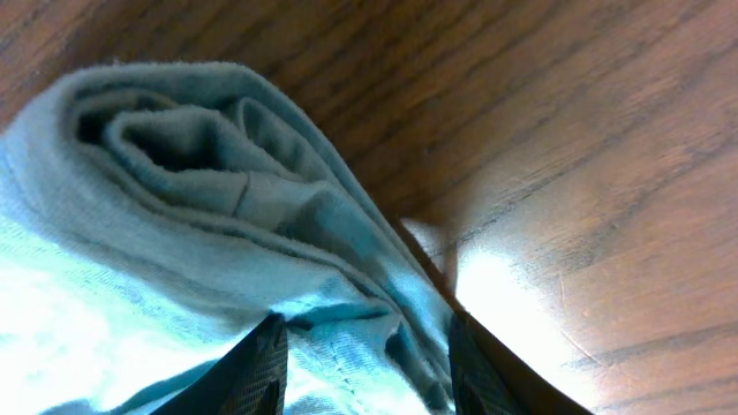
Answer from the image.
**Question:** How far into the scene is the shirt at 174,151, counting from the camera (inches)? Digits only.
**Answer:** 2.7

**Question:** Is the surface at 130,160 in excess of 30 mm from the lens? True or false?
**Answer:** True.

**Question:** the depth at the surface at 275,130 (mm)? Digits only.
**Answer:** 74

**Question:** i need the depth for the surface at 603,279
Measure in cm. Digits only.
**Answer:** 9.6

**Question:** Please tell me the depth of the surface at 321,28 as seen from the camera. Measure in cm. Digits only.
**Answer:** 7.1

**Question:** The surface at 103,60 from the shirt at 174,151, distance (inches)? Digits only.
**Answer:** 1.0

